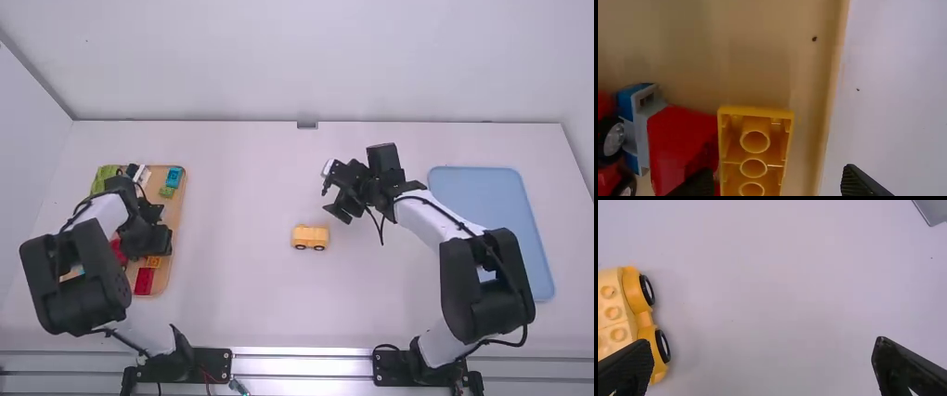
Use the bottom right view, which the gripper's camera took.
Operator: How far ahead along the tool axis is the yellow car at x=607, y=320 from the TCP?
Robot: approximately 5.5 cm
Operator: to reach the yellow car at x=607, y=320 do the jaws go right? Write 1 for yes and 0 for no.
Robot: 0
